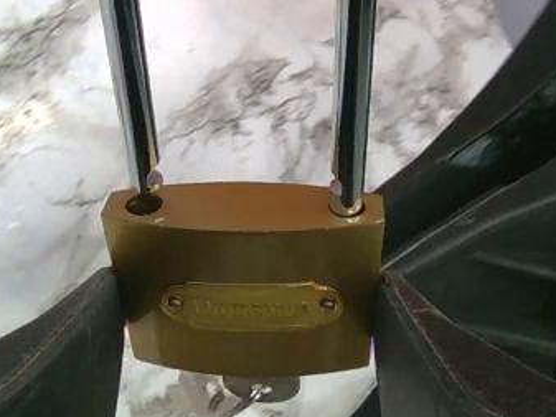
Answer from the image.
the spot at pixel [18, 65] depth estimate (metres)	0.295
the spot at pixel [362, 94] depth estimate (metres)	0.115
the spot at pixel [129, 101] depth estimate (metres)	0.119
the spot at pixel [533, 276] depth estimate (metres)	0.177
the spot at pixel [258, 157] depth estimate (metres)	0.382
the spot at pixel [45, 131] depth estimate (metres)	0.298
